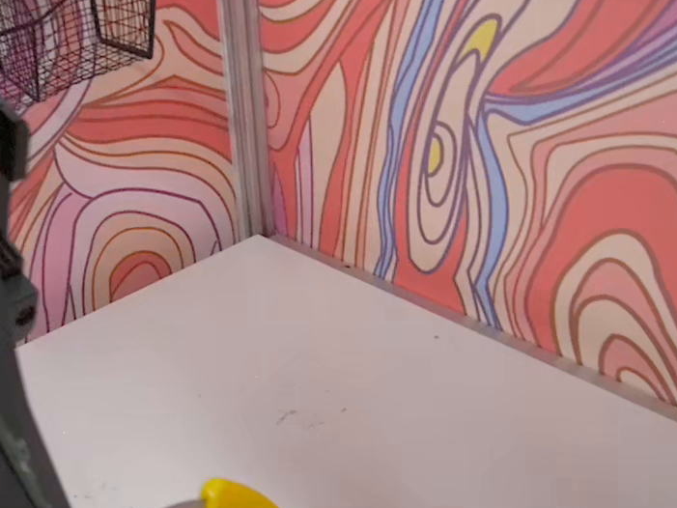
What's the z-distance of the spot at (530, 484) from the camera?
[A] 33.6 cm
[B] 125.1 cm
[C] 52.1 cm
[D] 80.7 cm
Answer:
[C] 52.1 cm
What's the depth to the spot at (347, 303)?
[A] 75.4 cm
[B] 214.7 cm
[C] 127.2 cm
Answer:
[A] 75.4 cm
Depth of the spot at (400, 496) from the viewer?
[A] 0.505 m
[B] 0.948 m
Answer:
[A] 0.505 m
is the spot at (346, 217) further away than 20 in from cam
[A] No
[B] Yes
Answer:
[B] Yes
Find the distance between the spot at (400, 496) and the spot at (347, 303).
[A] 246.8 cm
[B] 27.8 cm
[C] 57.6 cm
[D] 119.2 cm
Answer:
[B] 27.8 cm
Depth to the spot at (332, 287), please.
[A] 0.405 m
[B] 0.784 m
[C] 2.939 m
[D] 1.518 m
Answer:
[B] 0.784 m
